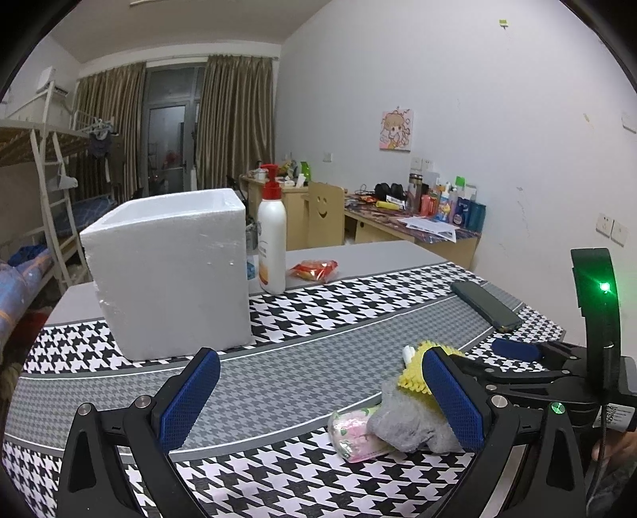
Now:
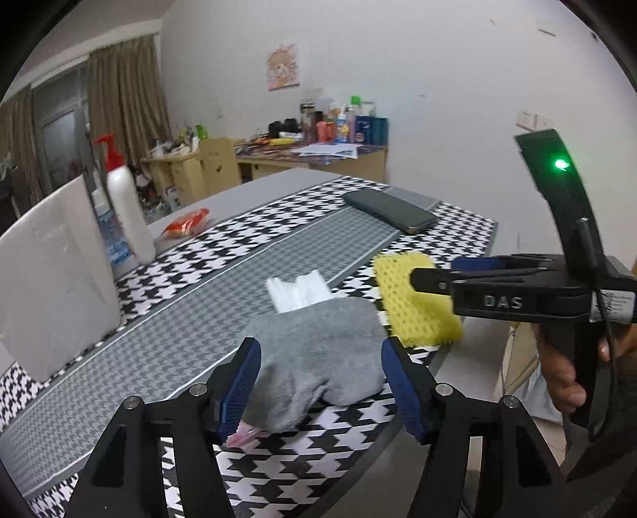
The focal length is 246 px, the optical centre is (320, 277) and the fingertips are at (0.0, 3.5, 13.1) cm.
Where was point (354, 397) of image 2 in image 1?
[449, 448]
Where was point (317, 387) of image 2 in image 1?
[429, 432]
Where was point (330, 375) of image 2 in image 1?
[436, 427]
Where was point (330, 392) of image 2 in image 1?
[432, 439]
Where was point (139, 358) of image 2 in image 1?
[274, 381]
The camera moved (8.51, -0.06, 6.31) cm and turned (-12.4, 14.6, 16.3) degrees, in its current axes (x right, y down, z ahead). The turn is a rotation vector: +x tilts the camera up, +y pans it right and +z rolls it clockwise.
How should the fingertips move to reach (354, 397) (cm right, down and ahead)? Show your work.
In image 1: (449, 448)
Lens distortion: too large to triangulate
Depth ≈ 14.3 cm
Right of the camera ≈ 2.2 cm
Down from the camera ≈ 7.7 cm
Offset = (right, down, depth) - fingertips = (2.2, 7.7, 14.3) - (0.0, 3.5, 13.1) = (2.2, 4.2, 1.2) cm
Would closing now pinch that exact spot? no
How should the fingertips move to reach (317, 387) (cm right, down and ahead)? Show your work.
In image 1: (429, 432)
Lens distortion: too large to triangulate
Depth ≈ 13.8 cm
Right of the camera ≈ -0.2 cm
Down from the camera ≈ 6.6 cm
Offset = (right, down, depth) - fingertips = (-0.2, 6.6, 13.8) - (0.0, 3.5, 13.1) = (-0.2, 3.1, 0.7) cm
Would closing now pinch that exact spot? no
